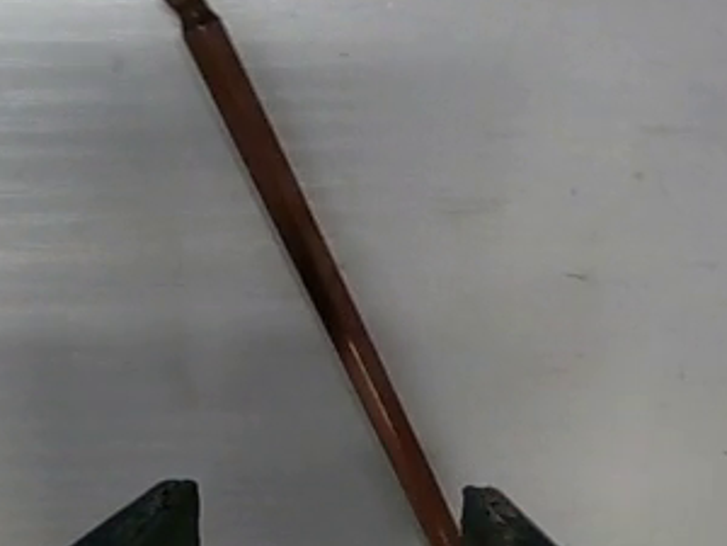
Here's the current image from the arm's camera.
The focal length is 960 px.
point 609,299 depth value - 165 mm.
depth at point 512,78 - 150 mm.
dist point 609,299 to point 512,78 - 42 mm.
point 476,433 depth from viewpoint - 168 mm.
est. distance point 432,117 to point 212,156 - 34 mm.
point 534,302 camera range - 162 mm.
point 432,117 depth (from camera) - 150 mm.
